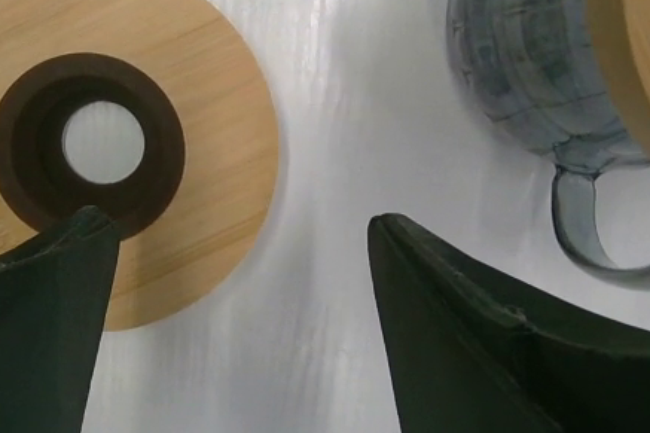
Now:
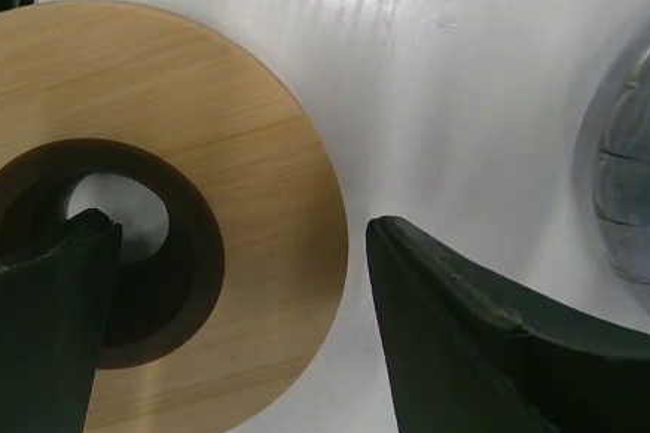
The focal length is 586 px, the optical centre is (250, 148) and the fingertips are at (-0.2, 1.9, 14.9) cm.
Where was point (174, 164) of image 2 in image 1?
[141, 69]
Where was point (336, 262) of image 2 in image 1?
[271, 130]
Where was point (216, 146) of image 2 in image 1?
[170, 51]
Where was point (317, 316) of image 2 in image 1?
[264, 175]
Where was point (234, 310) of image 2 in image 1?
[197, 180]
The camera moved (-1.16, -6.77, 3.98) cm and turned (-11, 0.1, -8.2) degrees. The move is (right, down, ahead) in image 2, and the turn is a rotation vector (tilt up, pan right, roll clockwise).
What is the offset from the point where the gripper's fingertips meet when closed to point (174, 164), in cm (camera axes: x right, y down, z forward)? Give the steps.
Match in image 1: (141, 69)
Lens distortion: small
Without the rotation = (141, 69) rotated by (11, -0.1, 8.2) degrees = (156, -66)
Disparity in y = -66 - 164 = -230 px
Pixels from centre = -66 - 148 = -214 px
Depth = (focal length * move down - pixels from centre * move ahead) / disparity = (586 * (-6.77) - (-214) * 3.98) / (-230) = (-3967.22 - (-851.72)) / (-230) = -3115.5 / (-230) = 13.5 cm
Right of the camera = (x - centre x) * depth / focal length = (174 - 250) * 13.5 / 586 = -1.8 cm
Down from the camera = (y - centre y) * depth / focal length = (164 - 148) * 13.5 / 586 = 0.4 cm
From the fingertips = (right, down, depth) - fingertips = (-1.8, 0.4, 13.5) - (-0.2, 1.9, 14.9) = (-1.6, -1.5, -1.4) cm
Between the fingers? no
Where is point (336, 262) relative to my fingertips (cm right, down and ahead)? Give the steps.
Match in image 1: (271, 130)
Lens distortion: small
Without the rotation = (271, 130) rotated by (11, -0.1, 8.2) degrees = (281, 19)
Disparity in y = 19 - 262 = -243 px
Pixels from centre = 19 - 148 = -129 px
Depth = (focal length * move down - pixels from centre * move ahead) / disparity = (586 * (-6.77) - (-129) * 3.98) / (-243) = (-3967.22 - (-513.42)) / (-243) = -3453.8 / (-243) = 14.2 cm
Right of the camera = (x - centre x) * depth / focal length = (336 - 250) * 14.2 / 586 = 2.1 cm
Down from the camera = (y - centre y) * depth / focal length = (262 - 148) * 14.2 / 586 = 2.8 cm
From the fingertips = (right, down, depth) - fingertips = (2.1, 2.8, 14.2) - (-0.2, 1.9, 14.9) = (2.3, 0.9, -0.7) cm
Between the fingers? maybe
